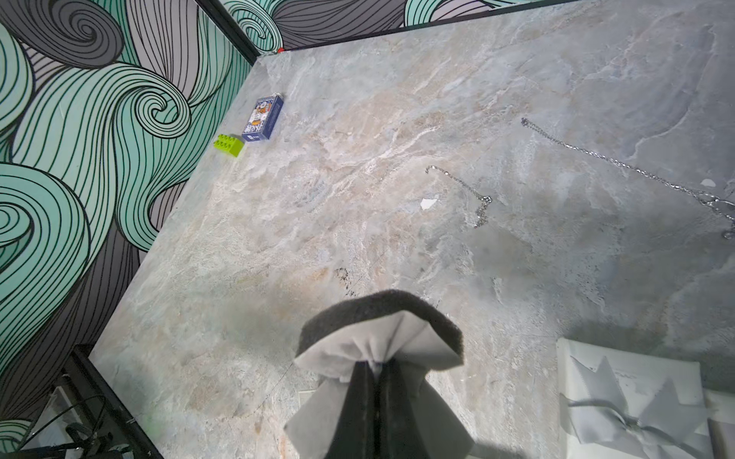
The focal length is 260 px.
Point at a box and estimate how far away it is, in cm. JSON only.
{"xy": [266, 110], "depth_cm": 52.0}
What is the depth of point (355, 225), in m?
0.35
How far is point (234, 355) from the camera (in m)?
0.35
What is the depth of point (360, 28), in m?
0.53
